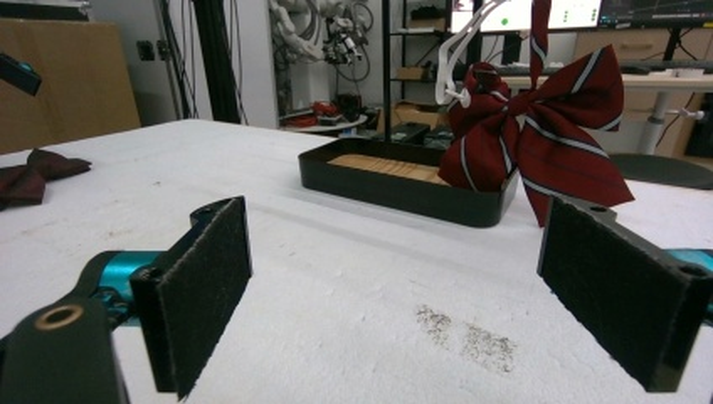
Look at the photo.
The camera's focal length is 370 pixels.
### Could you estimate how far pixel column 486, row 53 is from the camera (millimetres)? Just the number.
2903

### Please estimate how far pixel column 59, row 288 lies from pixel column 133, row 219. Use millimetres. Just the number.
94

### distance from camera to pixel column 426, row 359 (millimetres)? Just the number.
168

